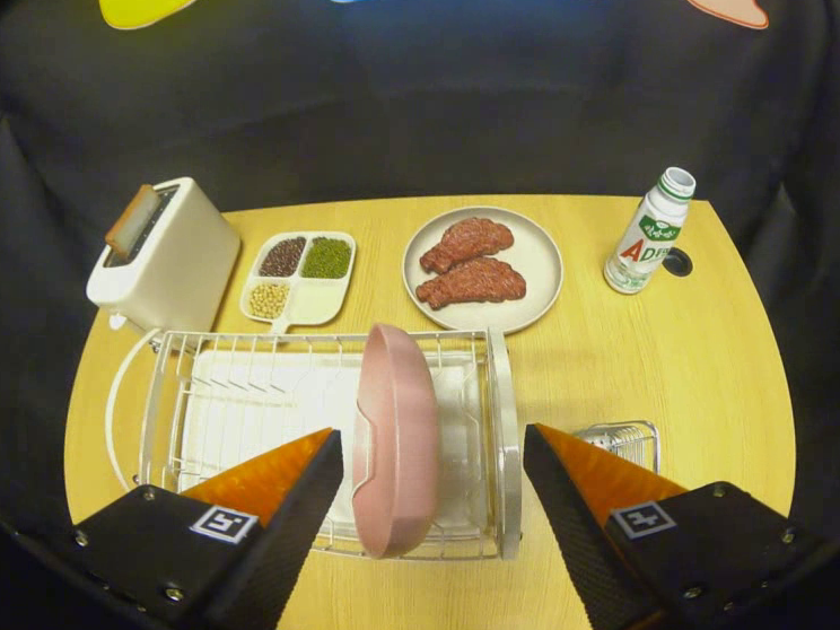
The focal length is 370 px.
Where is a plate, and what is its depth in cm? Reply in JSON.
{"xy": [533, 256], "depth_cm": 47.9}
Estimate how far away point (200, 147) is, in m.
0.49
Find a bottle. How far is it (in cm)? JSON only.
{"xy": [658, 219], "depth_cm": 31.8}
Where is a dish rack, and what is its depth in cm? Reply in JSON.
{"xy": [252, 388], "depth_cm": 39.0}
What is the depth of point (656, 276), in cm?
45.5
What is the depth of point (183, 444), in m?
0.34
